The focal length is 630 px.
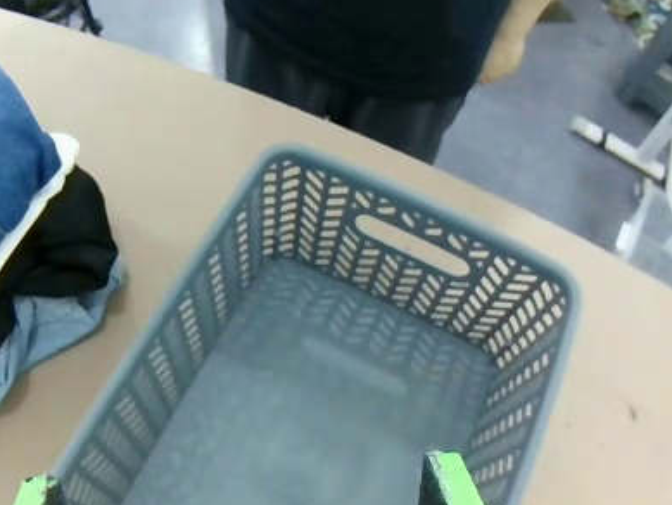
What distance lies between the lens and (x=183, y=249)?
1.629ft

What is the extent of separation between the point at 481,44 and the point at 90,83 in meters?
0.41

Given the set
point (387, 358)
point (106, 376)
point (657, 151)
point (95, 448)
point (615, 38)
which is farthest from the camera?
point (615, 38)

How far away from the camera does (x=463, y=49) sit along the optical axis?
0.66 m

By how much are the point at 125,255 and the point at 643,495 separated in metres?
0.46

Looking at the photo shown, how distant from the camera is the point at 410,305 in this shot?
0.48 m

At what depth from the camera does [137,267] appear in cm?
48.2

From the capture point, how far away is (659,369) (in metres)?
0.50

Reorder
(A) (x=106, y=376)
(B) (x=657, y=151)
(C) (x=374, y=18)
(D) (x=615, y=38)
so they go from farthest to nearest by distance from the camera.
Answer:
1. (D) (x=615, y=38)
2. (B) (x=657, y=151)
3. (C) (x=374, y=18)
4. (A) (x=106, y=376)

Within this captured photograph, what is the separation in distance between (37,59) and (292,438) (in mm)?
471

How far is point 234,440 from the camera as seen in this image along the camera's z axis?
41.9cm

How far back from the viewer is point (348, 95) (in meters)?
0.75

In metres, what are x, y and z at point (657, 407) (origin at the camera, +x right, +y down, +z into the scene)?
(0.279, 0.124, 0.482)

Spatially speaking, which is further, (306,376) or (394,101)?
(394,101)

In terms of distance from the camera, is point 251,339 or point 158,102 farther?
point 158,102

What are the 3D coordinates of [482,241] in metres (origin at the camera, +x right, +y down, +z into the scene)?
(0.093, -0.008, 0.392)

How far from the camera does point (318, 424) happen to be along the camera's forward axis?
433 mm

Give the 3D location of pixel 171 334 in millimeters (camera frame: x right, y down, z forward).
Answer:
(-96, 47, 358)

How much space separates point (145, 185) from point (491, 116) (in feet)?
5.07

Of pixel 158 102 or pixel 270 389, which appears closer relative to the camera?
pixel 270 389

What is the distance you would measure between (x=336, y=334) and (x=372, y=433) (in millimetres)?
80

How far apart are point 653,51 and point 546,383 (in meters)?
1.94

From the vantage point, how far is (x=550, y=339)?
0.38m
